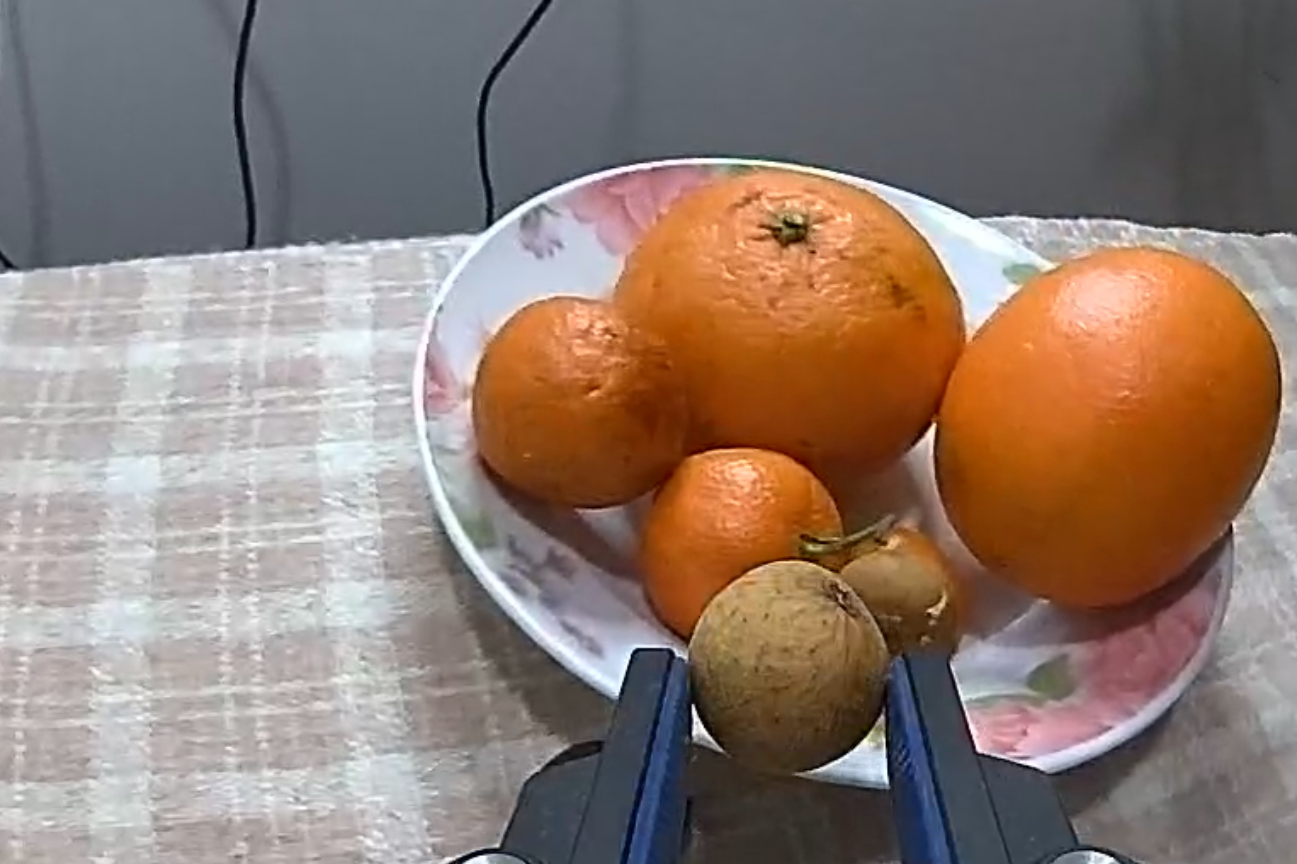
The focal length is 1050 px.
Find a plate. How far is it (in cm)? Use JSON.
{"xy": [1059, 691], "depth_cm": 18.5}
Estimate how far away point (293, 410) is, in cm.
21.7
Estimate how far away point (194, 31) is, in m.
0.36
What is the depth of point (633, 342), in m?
0.17
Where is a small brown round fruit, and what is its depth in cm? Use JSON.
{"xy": [786, 660], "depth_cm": 11.6}
